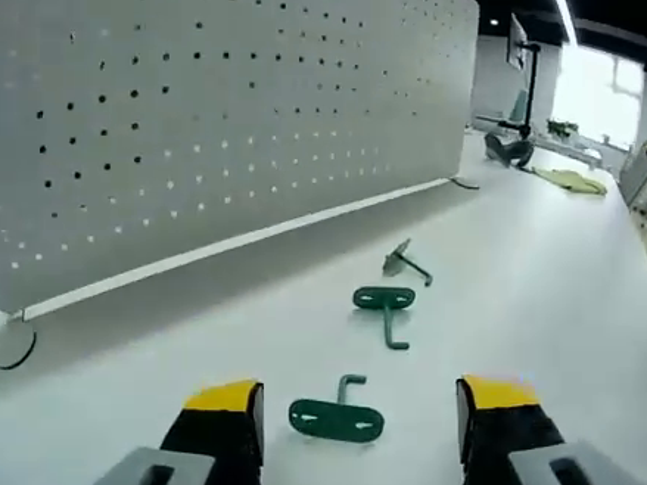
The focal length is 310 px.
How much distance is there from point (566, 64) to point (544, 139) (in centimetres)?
285.0

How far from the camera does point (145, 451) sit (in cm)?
5.5

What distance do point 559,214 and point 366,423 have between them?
533 millimetres

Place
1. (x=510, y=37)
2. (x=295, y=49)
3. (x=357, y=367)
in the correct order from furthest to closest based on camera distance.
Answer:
(x=510, y=37), (x=295, y=49), (x=357, y=367)

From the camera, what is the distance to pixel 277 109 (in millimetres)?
271

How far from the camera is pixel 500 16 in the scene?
3.62 meters

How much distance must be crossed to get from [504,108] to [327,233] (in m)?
5.39

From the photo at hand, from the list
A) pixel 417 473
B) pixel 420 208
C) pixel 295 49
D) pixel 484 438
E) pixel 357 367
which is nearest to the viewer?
pixel 484 438

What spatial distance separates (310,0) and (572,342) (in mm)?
383

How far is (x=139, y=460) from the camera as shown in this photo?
5.1 centimetres

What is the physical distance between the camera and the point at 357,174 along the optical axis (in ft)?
1.25

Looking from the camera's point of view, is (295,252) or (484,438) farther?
(295,252)

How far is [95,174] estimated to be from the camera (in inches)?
7.26

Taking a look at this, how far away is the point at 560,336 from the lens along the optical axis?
0.19 meters

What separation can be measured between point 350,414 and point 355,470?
3.0 cm

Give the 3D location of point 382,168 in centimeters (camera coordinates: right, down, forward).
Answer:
(7.9, -10.0, 40.9)

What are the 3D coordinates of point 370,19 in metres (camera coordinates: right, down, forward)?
(0.047, -0.254, 0.287)

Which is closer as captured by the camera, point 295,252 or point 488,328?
point 488,328

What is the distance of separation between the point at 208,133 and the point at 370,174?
0.740 ft

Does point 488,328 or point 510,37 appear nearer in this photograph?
point 488,328

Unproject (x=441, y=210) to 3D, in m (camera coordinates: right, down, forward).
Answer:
(0.167, -0.046, 0.419)

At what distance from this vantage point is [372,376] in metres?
0.17

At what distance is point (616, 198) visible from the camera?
2.129 ft
